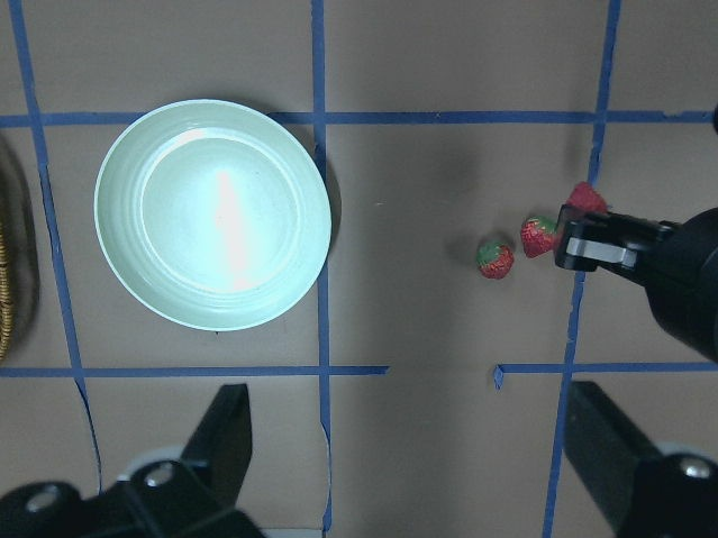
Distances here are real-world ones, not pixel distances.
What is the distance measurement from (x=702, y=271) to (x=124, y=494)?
0.236 meters

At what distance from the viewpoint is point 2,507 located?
0.306 ft

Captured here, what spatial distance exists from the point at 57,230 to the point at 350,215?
0.260 meters

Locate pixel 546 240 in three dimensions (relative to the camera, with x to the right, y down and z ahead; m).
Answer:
(0.159, -0.024, 0.443)

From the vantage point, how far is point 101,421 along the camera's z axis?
53.0 centimetres

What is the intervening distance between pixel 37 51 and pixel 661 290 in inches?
18.95

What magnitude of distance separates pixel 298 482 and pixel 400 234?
0.935 feet

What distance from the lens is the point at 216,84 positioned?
43.6 centimetres

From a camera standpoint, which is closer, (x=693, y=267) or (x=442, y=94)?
(x=693, y=267)

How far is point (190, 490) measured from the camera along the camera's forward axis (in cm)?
9.6

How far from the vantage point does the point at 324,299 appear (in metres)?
0.491

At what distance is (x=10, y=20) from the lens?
42.2cm

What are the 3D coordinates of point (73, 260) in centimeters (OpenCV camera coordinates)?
(-25.8, -0.8, 47.9)

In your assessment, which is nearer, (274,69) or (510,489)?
(274,69)

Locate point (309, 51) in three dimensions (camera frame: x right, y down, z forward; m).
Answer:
(-0.040, -0.178, 0.428)

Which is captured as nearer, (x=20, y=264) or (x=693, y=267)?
(x=693, y=267)

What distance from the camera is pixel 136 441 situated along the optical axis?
53.6cm

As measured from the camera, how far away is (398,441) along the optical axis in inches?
21.11

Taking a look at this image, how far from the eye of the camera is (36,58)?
43.0 centimetres

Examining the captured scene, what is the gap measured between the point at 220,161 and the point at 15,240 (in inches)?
7.99

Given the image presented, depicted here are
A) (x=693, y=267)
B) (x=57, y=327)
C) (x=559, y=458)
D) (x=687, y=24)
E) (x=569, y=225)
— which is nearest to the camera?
(x=693, y=267)

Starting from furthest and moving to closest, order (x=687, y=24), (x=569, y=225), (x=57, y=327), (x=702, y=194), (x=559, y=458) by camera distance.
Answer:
(x=559, y=458), (x=57, y=327), (x=702, y=194), (x=687, y=24), (x=569, y=225)

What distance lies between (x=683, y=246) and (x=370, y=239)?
0.273m
